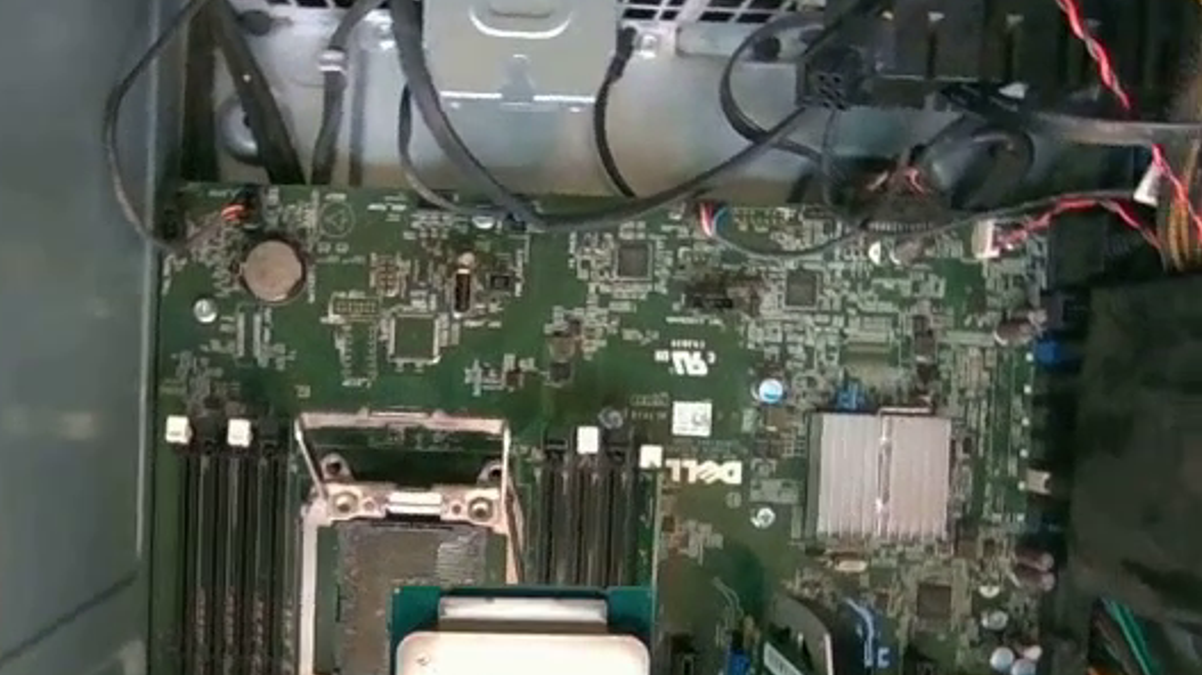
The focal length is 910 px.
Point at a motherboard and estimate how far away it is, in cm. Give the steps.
Location: (413, 395)
Edge pixels: (154, 495), (1029, 519)
Apparent span = sqrt((1029 - 154)**2 + (519 - 495)**2) = 875 px
Physical span ~ 30.6 cm
Distance from the camera = focal length * physical span / apparent span = 910 * 30.6 / 875 = 31.8 cm
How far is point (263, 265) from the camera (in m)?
0.307
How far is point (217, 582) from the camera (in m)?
0.312
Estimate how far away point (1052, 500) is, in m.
0.305
